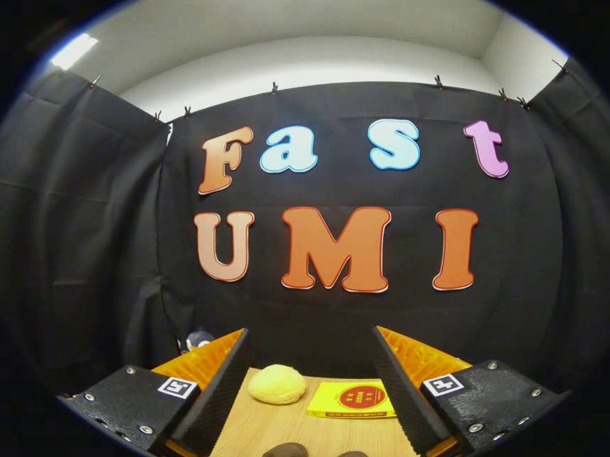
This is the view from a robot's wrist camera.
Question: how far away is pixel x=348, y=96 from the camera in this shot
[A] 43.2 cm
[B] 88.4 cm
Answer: [B]

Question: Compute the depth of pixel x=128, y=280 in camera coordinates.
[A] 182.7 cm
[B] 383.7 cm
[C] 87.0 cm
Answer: [C]

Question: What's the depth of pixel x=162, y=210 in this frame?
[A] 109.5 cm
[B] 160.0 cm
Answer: [A]

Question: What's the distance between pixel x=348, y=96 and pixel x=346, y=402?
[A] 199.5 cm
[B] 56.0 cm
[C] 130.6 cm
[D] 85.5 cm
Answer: [C]

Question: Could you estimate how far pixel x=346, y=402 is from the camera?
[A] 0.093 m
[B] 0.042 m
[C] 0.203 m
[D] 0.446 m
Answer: [D]

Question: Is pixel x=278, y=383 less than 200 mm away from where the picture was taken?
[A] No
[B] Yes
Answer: [A]

